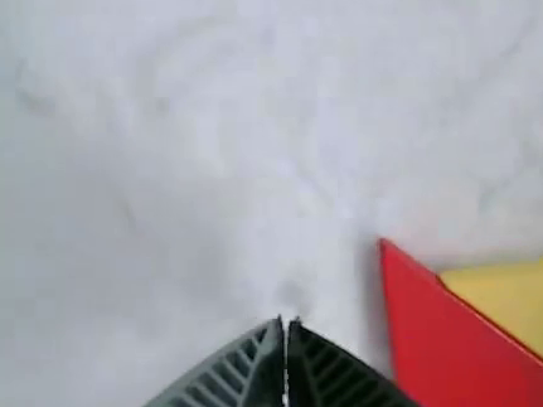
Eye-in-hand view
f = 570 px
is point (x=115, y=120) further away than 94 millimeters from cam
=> Yes.
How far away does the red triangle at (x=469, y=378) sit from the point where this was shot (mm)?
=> 141 millimeters.
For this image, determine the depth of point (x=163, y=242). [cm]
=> 14.5 centimeters.
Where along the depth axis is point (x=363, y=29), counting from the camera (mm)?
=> 129 millimeters.
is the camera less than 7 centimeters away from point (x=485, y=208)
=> No.
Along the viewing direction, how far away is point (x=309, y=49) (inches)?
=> 5.2 inches.
